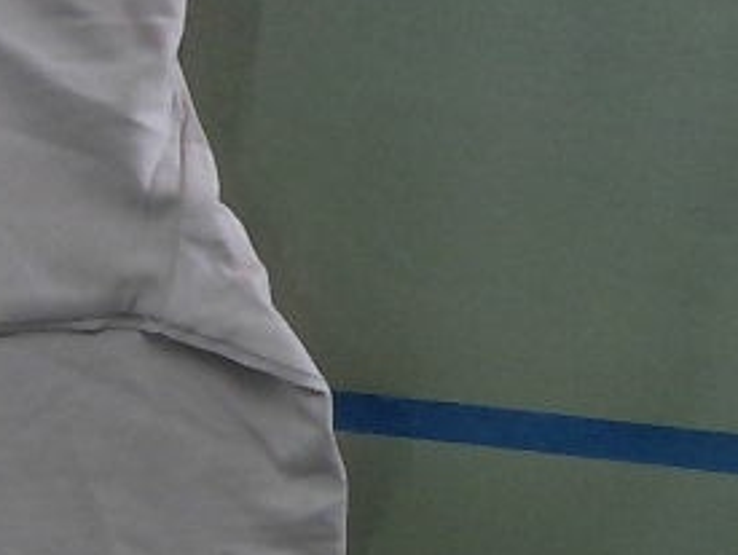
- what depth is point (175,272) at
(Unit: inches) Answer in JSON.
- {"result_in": 12.2}
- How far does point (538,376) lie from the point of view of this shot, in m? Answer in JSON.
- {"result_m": 0.311}
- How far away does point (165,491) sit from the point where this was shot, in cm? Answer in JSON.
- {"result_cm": 32.0}
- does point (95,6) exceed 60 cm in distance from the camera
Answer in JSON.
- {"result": false}
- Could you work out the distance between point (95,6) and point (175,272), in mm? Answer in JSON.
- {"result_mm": 70}
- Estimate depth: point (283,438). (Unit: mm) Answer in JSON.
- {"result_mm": 315}
